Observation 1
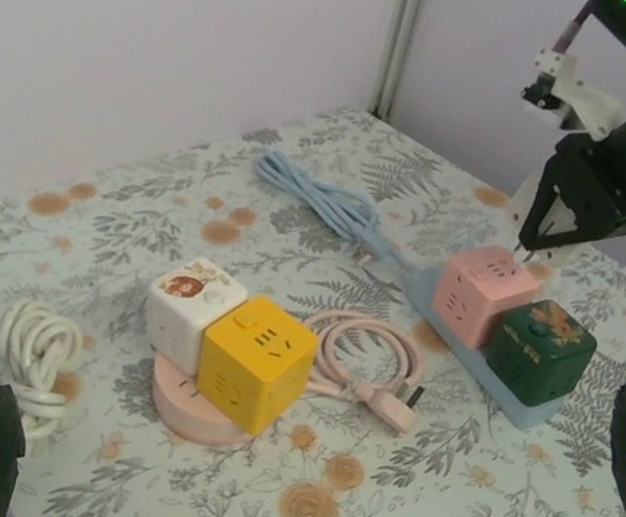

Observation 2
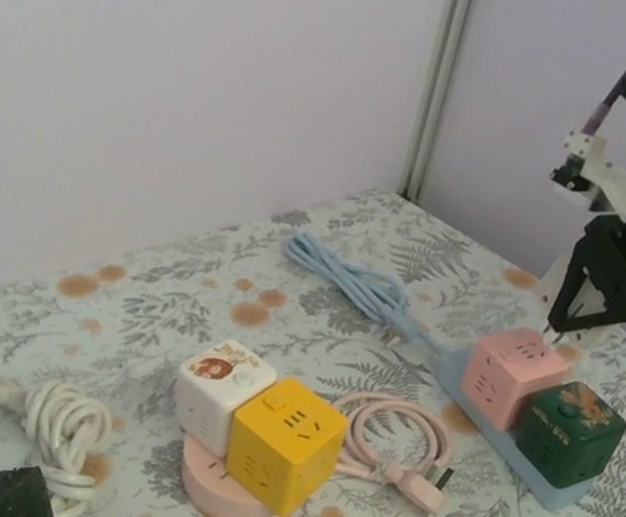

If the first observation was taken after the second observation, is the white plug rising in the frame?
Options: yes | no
yes
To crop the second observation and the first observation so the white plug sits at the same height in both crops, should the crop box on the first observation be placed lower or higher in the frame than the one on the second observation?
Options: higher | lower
higher
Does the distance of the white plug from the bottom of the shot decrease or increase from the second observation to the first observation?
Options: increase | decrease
increase
